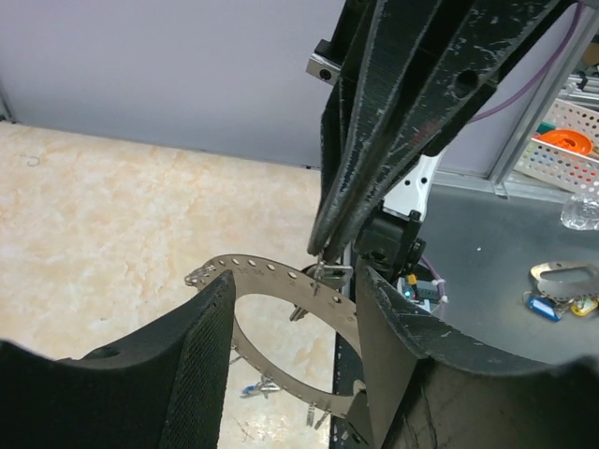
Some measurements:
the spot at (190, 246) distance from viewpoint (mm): 616
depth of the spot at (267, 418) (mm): 455
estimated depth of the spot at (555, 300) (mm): 601
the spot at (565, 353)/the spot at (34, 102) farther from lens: spot at (34, 102)
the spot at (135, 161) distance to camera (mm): 743
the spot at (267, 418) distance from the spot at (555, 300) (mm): 456
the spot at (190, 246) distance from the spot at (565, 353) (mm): 553
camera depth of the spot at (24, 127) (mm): 781
